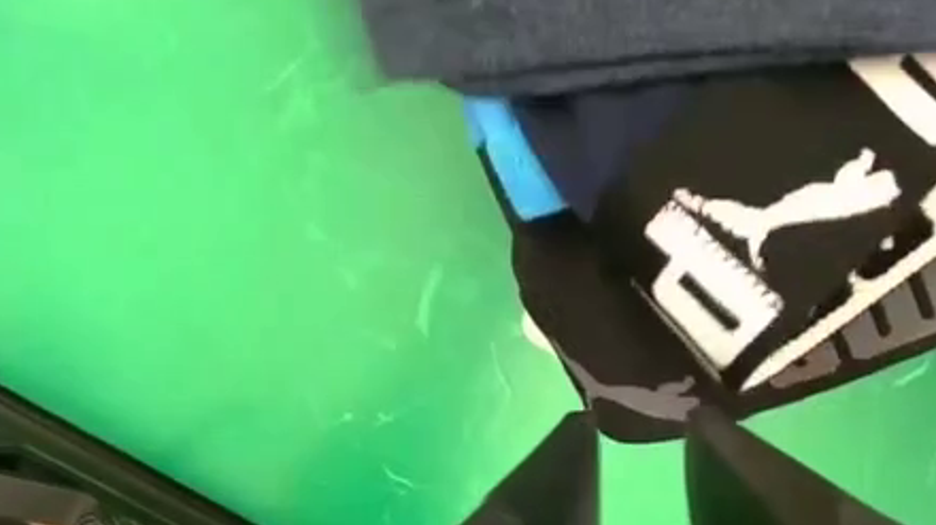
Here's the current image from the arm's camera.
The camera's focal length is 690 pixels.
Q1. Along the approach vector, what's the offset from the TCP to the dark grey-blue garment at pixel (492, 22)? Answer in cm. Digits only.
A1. 3.1

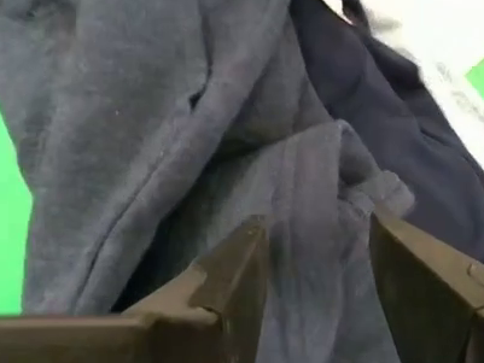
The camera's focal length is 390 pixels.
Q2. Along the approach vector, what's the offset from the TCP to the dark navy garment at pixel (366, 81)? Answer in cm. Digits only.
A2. 8.8

